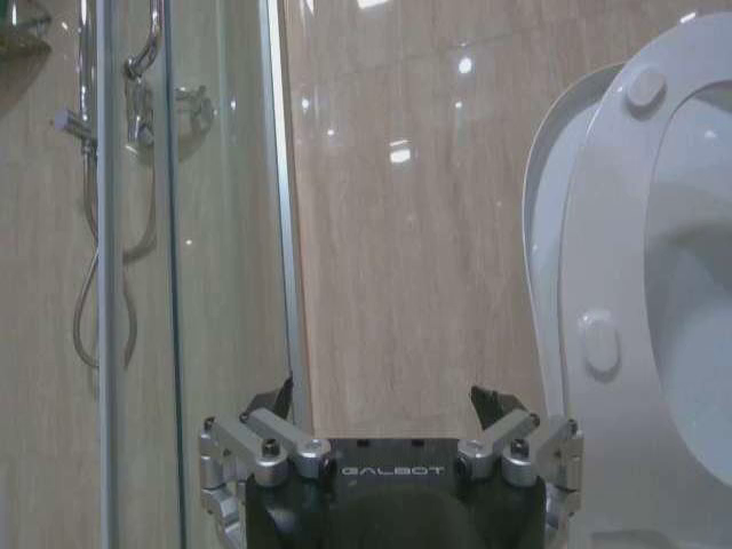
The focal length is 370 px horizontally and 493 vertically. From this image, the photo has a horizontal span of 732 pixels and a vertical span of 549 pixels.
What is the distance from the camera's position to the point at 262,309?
68.7cm

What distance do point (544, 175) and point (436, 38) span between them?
1.590 feet

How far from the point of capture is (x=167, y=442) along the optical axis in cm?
41.0

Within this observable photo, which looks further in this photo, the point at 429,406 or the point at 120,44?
the point at 429,406

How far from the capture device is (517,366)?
760mm

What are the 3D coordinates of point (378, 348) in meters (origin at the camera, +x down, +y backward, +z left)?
(0.118, -0.803, -0.022)

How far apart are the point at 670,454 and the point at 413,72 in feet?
2.408

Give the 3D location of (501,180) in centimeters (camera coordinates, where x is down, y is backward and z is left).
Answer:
(-15.7, -81.2, -29.3)

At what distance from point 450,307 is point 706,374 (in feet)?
1.406

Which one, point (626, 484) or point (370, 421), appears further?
point (370, 421)

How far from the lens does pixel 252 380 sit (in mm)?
629

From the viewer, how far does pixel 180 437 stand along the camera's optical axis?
42.4 centimetres

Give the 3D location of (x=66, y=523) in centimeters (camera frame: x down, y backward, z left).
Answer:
(42.3, -84.0, 68.1)

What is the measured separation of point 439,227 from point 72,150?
93.5 centimetres

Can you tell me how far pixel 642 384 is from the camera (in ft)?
1.245

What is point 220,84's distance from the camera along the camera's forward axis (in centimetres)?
63.5

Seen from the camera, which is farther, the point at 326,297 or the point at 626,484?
the point at 326,297

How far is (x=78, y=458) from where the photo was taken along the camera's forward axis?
85.5 cm

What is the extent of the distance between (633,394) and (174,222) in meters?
0.538

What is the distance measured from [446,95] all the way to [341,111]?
0.248 meters

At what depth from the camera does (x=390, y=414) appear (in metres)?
0.778
